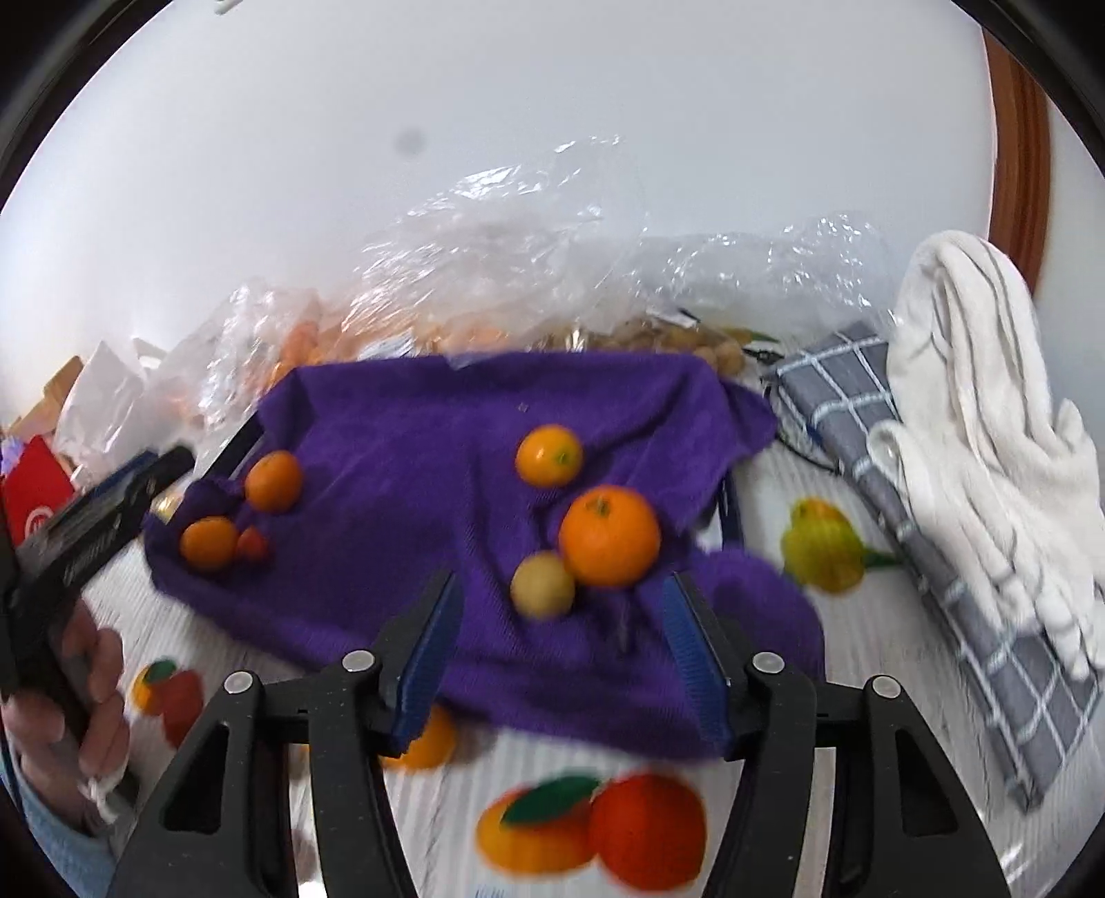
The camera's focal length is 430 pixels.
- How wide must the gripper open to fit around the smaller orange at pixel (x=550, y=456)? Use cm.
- 3.5cm.
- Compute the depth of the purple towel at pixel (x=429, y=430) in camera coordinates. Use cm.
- 27.3cm.
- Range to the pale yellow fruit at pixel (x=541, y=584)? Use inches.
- 6.5in.
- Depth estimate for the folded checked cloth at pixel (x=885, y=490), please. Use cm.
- 17.2cm.
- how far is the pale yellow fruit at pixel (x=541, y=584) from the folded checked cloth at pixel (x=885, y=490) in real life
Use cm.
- 17.8cm.
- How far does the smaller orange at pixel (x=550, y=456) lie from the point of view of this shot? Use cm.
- 20.9cm.
